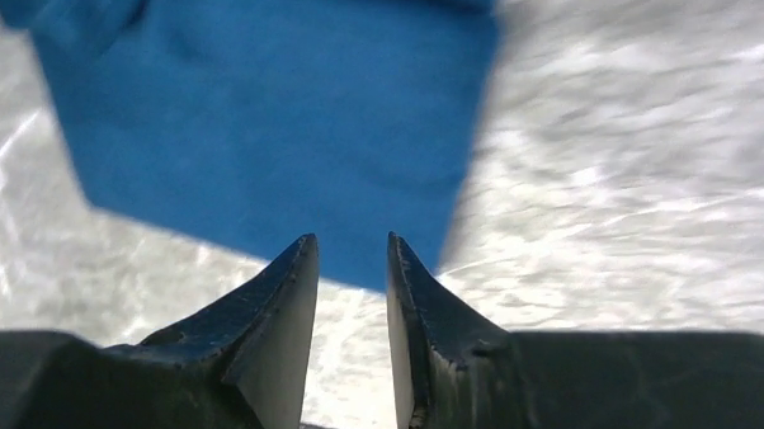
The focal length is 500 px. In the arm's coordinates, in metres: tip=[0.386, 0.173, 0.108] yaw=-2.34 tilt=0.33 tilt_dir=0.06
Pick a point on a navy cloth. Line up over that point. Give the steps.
Navy cloth: at (265, 52)
Spot straight below the gripper: (404, 113)
Offset right in the image ≈ -0.051 m
Offset up in the image ≈ 0.030 m
Image right, in the arm's axes = (cos(yaw), sin(yaw)) = (cos(-2.34), sin(-2.34)) = (-0.696, -0.718)
Image up, in the arm's axes = (-sin(yaw), cos(yaw)) = (0.718, -0.696)
Move = offset right · image right + offset up · image up = -0.051 · (-0.696, -0.718) + 0.030 · (0.718, -0.696) = (0.057, 0.016) m
Target = tip + move = (0.386, 0.173) + (0.057, 0.016) = (0.443, 0.189) m
Distance to move = √(0.057² + 0.016²) = 0.059 m
Already lined up (within 0.02 m)? 0.059 ≥ 0.02, so no
